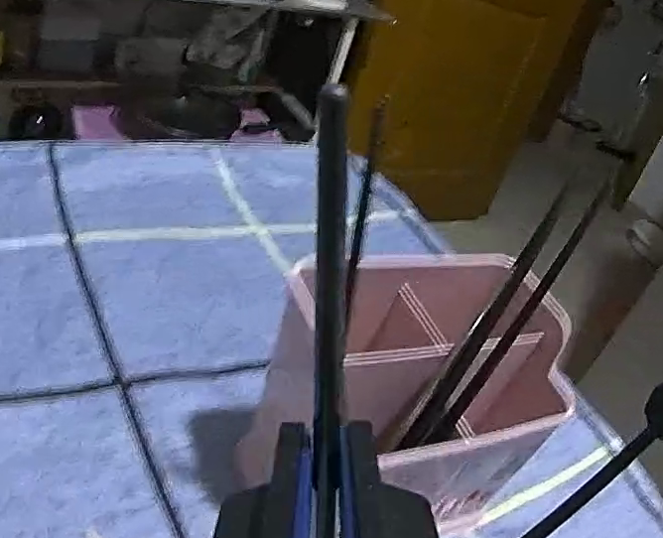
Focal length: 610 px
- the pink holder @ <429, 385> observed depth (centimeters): 29.5
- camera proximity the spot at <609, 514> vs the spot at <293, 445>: spot at <293, 445>
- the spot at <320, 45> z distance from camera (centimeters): 161.8
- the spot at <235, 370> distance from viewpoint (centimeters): 40.0
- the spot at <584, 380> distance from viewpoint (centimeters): 132.4
